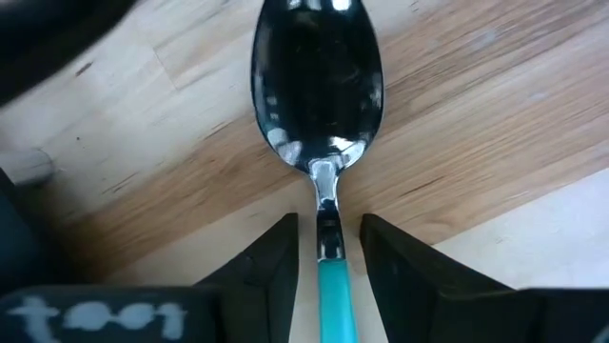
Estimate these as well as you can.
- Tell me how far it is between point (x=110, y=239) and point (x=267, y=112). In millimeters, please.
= 77
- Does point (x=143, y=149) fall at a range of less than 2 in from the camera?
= No.
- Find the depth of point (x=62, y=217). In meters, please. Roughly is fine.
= 0.11
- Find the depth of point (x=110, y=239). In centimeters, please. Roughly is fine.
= 11
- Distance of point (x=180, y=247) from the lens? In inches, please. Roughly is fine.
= 4
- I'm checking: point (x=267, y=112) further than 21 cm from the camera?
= No.
